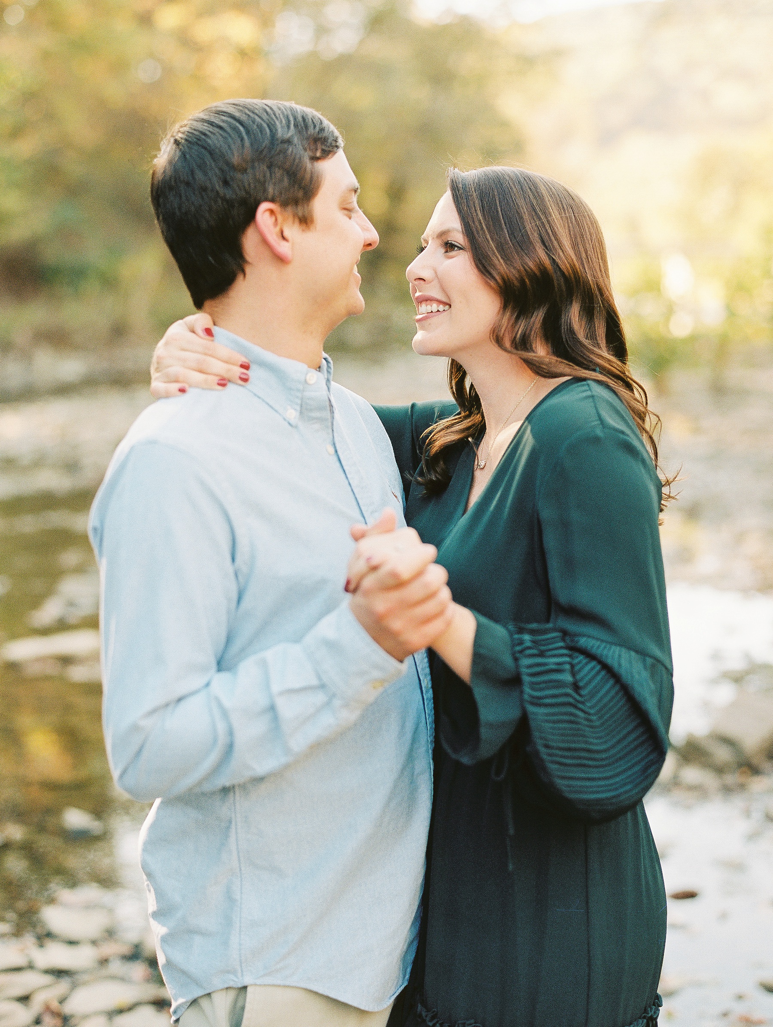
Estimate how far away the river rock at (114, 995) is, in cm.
327.0
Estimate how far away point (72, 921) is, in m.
3.72
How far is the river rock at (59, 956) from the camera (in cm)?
349.8
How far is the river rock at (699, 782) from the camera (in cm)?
456.2
